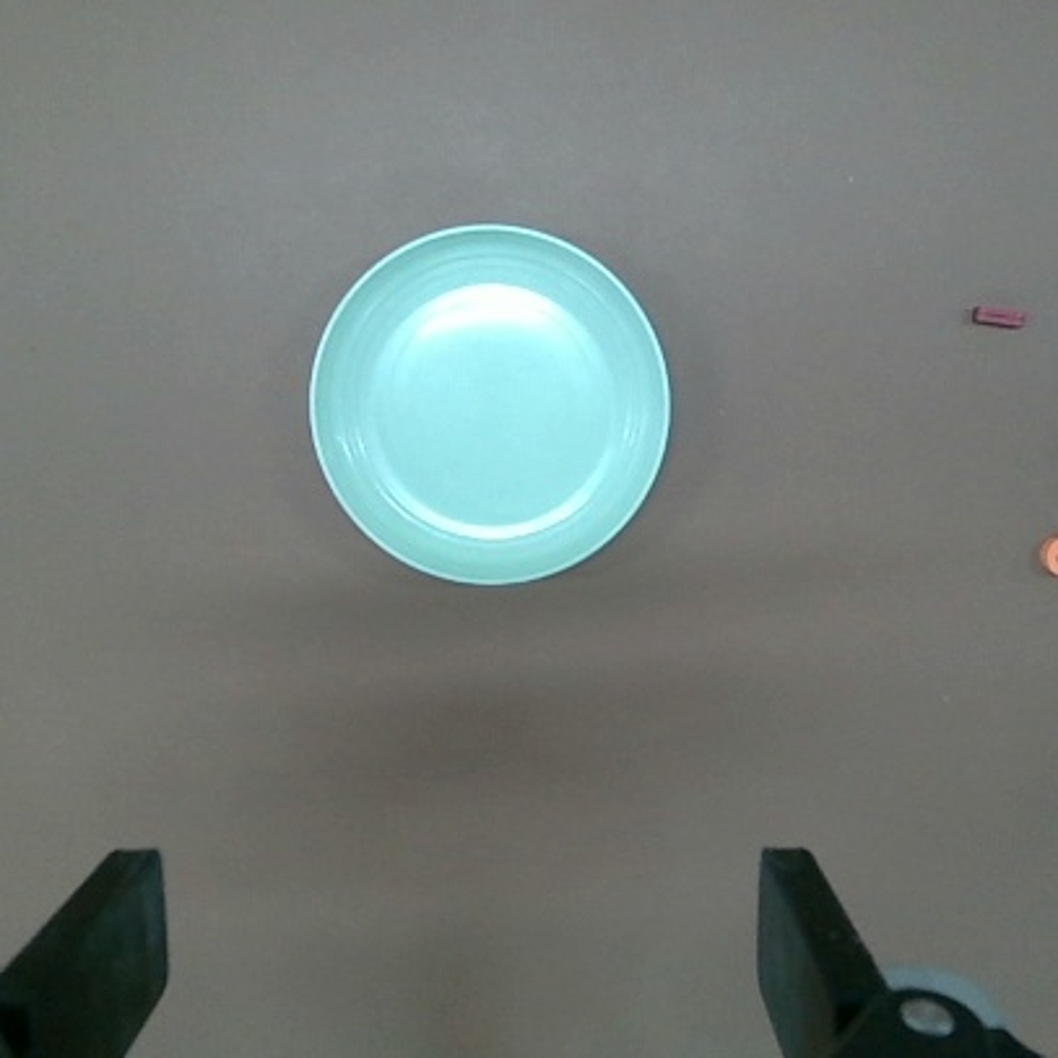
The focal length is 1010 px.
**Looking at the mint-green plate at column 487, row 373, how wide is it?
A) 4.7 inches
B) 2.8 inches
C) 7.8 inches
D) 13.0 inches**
C

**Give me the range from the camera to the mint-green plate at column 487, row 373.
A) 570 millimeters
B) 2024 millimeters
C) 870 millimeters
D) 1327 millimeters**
A

